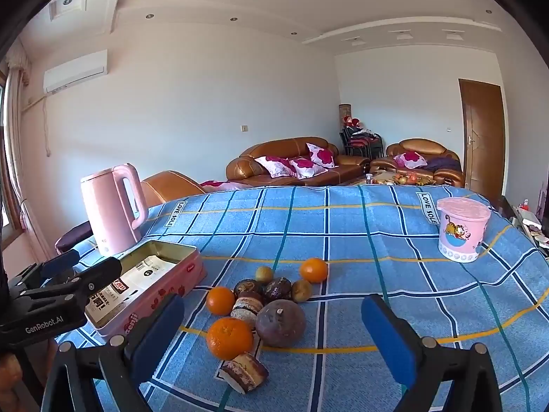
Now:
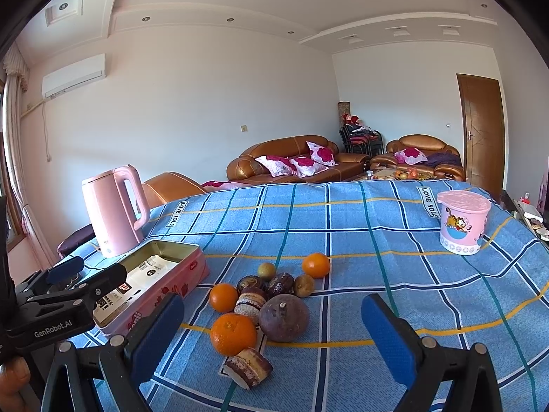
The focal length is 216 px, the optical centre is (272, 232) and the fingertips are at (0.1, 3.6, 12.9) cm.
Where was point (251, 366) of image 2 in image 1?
[247, 372]
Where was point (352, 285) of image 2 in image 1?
[349, 290]
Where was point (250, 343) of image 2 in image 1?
[246, 347]
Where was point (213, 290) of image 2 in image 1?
[210, 292]
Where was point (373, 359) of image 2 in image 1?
[369, 365]
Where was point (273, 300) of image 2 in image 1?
[270, 305]
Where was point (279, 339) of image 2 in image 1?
[275, 344]
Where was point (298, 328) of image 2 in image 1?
[295, 333]
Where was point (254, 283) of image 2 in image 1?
[251, 287]
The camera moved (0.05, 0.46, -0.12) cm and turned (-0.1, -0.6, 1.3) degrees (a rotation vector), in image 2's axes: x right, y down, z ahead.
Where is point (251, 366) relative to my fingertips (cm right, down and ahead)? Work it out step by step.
Same point in image 1: (247, 372)
Lens distortion: too large to triangulate
Depth by eye ~ 15.0 cm
Right of the camera ~ -1.6 cm
Down from the camera ~ 10.9 cm
Offset = (right, down, depth) - fingertips = (-1.6, 10.9, 15.0) - (0.1, 3.6, 12.9) = (-1.7, 7.3, 2.1) cm
Would the fingertips close on that exact spot? no
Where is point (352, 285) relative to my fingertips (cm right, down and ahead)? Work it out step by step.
Same point in image 1: (349, 290)
Lens distortion: small
Without the rotation = (349, 290) rotated by (0.1, 0.6, -1.3) degrees = (353, 288)
Disparity in y = 288 - 285 = 3 px, too small to triangulate
Depth by eye ~ 25.3 cm
Right of the camera ~ 10.1 cm
Down from the camera ~ 6.6 cm
Offset = (right, down, depth) - fingertips = (10.1, 6.6, 25.3) - (0.1, 3.6, 12.9) = (10.0, 3.0, 12.4) cm
Would the fingertips close on that exact spot? no
